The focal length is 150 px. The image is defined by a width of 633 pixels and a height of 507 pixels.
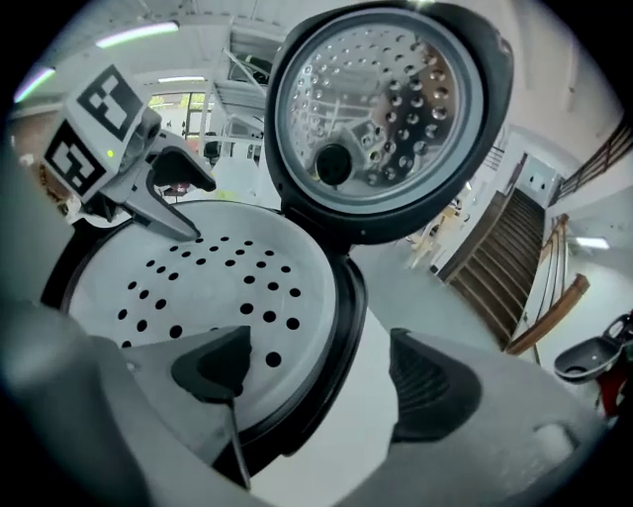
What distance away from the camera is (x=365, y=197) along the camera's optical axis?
0.143 metres

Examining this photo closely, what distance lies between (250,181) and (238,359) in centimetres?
157.2

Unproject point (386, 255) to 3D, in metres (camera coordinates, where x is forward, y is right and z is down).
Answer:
(1.833, 0.883, 0.025)

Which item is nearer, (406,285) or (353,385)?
(353,385)

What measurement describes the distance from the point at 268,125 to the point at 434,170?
0.722 ft

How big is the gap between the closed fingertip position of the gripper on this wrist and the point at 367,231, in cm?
10.3

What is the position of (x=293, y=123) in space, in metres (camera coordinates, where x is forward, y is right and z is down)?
(0.160, -0.034, -0.175)

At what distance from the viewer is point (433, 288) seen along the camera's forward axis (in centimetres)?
147.3

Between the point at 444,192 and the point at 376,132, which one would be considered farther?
the point at 376,132

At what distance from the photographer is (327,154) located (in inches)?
6.02

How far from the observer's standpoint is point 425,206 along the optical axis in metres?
0.103

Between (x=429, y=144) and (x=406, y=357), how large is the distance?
0.148 metres

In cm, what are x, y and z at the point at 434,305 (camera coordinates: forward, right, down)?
(128.1, 122.0, 53.9)

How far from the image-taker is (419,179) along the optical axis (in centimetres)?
10.2

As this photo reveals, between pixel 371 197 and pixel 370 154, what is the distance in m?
0.042

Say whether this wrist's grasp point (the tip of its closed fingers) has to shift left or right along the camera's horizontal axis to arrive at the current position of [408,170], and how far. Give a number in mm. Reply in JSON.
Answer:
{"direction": "right", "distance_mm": 85}

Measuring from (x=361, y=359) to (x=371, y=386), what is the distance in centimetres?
5.6

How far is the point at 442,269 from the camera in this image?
158.8 centimetres

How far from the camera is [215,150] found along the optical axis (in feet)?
11.739

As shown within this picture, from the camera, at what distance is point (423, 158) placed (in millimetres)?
94

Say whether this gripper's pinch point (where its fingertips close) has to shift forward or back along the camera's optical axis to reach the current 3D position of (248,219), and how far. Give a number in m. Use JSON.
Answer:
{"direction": "forward", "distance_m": 0.080}

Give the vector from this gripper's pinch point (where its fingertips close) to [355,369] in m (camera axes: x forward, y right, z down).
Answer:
(0.132, 0.078, 0.169)

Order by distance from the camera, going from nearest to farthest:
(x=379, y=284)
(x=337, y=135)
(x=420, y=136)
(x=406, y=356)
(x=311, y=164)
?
(x=406, y=356)
(x=420, y=136)
(x=337, y=135)
(x=311, y=164)
(x=379, y=284)

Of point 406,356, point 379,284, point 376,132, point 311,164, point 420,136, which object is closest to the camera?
point 406,356

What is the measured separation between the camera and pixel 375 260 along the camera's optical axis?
1.714 metres

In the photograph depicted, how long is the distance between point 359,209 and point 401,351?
129 mm

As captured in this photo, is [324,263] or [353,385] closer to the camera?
[324,263]
